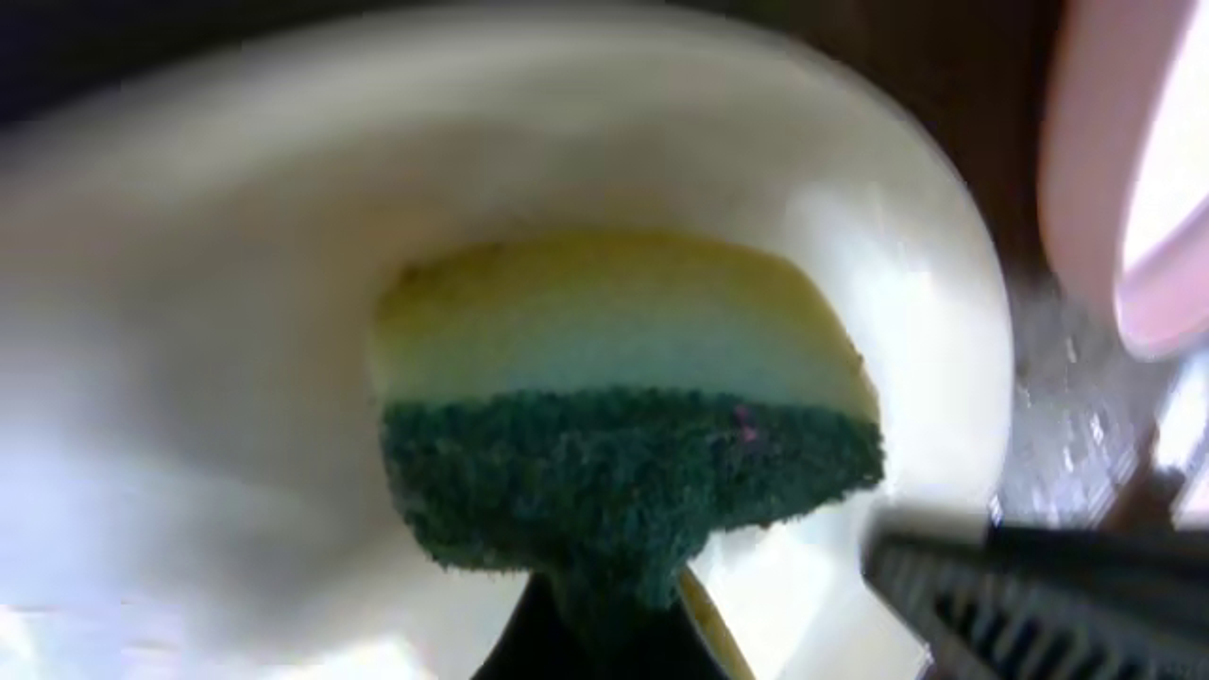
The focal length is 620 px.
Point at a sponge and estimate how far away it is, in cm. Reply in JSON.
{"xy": [628, 399], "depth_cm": 7.1}
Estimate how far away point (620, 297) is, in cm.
7.7
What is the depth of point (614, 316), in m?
0.076
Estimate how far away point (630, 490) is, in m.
0.069
